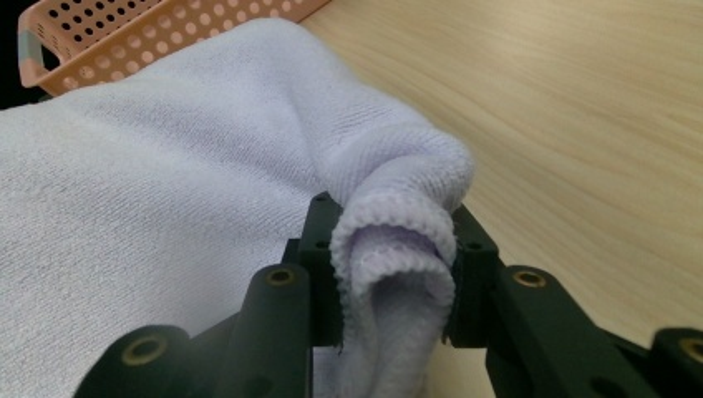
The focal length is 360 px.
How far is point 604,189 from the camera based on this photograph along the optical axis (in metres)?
0.189

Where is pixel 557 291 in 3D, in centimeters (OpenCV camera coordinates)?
(3.9, 1.7, 6.8)

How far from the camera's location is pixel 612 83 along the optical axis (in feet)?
0.729

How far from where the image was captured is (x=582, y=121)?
214 mm

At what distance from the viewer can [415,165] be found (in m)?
0.089

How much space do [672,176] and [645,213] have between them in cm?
2.6

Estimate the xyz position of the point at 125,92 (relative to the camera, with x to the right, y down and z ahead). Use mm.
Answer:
(-91, -43, 145)

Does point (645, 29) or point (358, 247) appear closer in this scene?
point (358, 247)

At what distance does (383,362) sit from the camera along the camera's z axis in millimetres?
84

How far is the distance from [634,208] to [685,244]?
0.025 m

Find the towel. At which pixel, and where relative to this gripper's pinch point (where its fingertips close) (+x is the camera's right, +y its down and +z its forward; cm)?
[150, 241], offset (-7.4, 0.7, 0.4)

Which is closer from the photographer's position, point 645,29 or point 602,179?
point 602,179

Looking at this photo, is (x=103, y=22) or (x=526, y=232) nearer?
(x=526, y=232)

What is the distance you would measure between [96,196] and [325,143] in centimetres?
7.5

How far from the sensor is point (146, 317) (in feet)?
0.363

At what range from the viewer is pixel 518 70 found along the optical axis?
0.251 meters

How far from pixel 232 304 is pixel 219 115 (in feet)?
0.256

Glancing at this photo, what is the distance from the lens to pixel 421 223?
73mm
